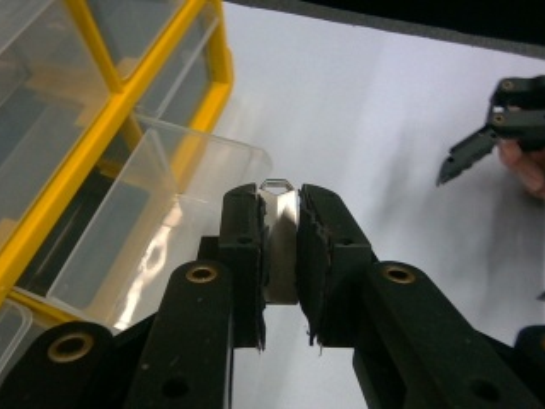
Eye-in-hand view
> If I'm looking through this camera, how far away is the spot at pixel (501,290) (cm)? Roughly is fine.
28 cm, roughly.
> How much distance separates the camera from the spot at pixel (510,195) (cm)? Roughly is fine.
The spot at pixel (510,195) sits about 32 cm away.
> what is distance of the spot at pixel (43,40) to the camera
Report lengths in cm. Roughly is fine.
15 cm, roughly.
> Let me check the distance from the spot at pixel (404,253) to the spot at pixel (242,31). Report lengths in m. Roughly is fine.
The distance is about 0.30 m.
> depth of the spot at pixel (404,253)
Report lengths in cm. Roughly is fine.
Depth: 29 cm.
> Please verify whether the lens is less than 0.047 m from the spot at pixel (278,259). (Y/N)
N
